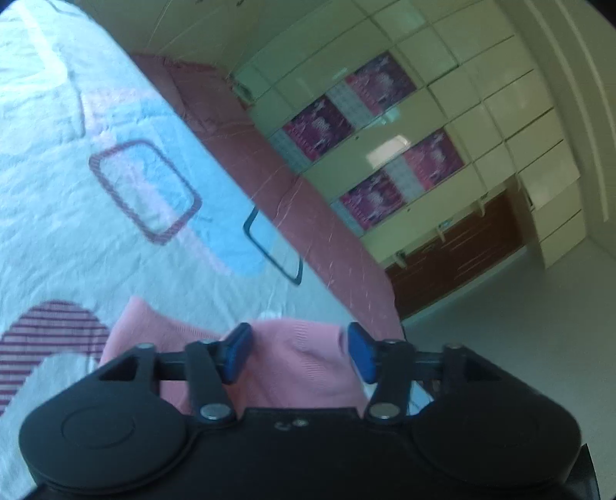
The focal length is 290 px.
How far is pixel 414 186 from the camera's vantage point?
2.222 m

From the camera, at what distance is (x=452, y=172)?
6.906 feet

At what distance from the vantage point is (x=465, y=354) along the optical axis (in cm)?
8.5

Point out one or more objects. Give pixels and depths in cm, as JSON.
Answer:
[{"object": "small pink knit garment", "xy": [300, 362], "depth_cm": 14.9}, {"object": "patterned bed sheet", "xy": [77, 239], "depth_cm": 14.4}, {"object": "pink quilt", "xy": [293, 215], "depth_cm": 121.5}]

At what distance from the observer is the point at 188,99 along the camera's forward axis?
1004 millimetres

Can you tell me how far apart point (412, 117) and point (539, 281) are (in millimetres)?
2312

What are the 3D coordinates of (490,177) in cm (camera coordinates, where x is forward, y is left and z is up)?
(205.4, -167.1, 74.9)

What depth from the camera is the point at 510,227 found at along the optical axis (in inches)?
106.61

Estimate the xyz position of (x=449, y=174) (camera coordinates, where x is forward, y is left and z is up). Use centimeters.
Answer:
(211.6, -125.4, 74.0)

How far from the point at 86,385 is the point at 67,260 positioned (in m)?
0.119

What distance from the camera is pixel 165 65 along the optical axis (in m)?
0.914

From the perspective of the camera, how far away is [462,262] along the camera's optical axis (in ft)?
9.938

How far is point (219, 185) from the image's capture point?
0.338 meters

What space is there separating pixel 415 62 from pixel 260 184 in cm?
167.5

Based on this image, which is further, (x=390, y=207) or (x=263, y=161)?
(x=390, y=207)

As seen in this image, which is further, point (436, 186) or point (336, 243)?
point (436, 186)

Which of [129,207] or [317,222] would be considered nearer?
[129,207]

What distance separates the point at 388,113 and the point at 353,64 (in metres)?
0.483
